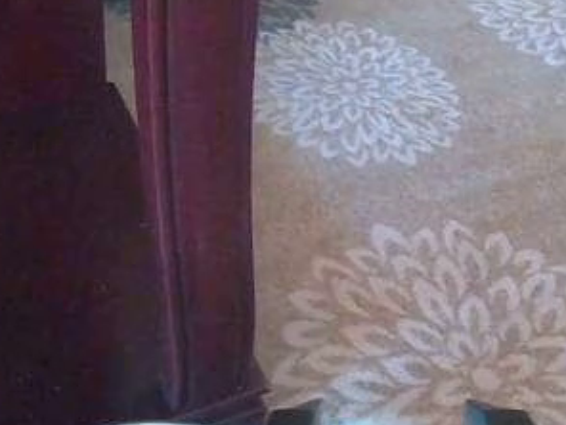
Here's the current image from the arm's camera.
Quick sanity check: the spot at 71,146 more than 40 centimeters out from the camera?
yes
How distant is the spot at 56,196 from the spot at 71,146? Round it. Tell me briefly.
About 7 centimeters.
In terms of distance to the camera, which is greater: the spot at 343,20 or the spot at 381,171? Answer in a sentence.
My answer is the spot at 343,20.
Give me the range from the camera to the spot at 528,56. Round it. Tell me briefly.
121 centimeters or so.
which one is more distant the spot at 385,69 or the spot at 234,58
Answer in a sentence.
That's the spot at 385,69.
Work out how far the spot at 385,69 is from the spot at 343,20. Round it. Tell me briefly.
Roughly 14 centimeters.
